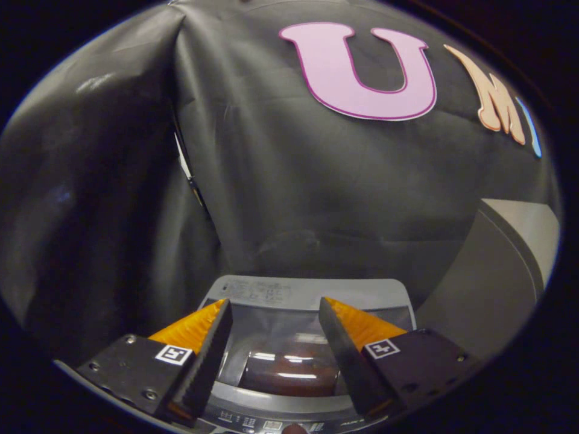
Can you tell how far the spot at pixel (379,139) is from the camera?
A: 11.3 centimeters
B: 22.7 centimeters
C: 45.8 centimeters
-> B: 22.7 centimeters
The spot at pixel (131,134) is how far from the camera?
A: 20.1 centimeters
B: 39.9 centimeters
-> A: 20.1 centimeters
Is the spot at pixel (218,202) at less than 10 centimeters from the camera?
A: No
B: Yes
-> A: No
